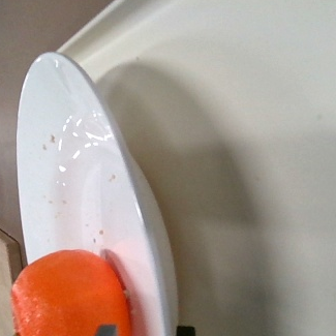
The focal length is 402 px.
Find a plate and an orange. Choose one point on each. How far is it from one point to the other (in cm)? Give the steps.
Plate: pixel (79, 183), depth ≈ 26.3 cm
Orange: pixel (67, 308), depth ≈ 19.7 cm
Gap across the image ≈ 6.6 cm
Depth gap = 26.3 − 19.7 = 6.6 cm
Total distance = √(gap across the image² + depth gap²) = √(6.6² + 6.6²) = 9.3 cm
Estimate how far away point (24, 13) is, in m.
0.354
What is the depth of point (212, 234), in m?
0.171
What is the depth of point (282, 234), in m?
0.138
